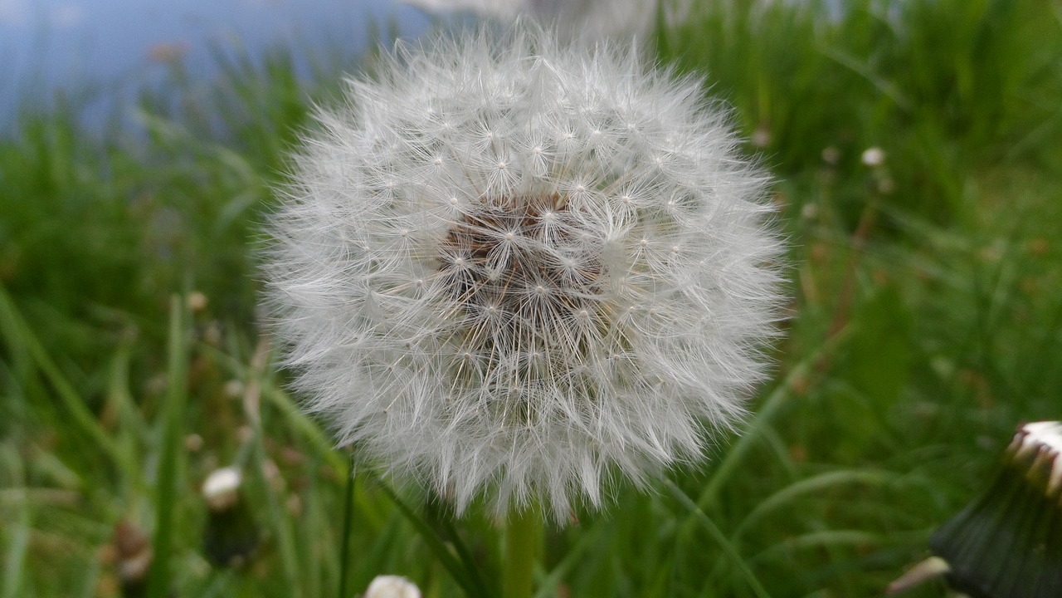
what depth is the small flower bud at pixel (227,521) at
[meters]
0.198
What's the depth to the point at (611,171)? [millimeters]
165
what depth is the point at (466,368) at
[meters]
0.154
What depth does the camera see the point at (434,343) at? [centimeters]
15.4
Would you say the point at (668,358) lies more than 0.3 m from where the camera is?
No.
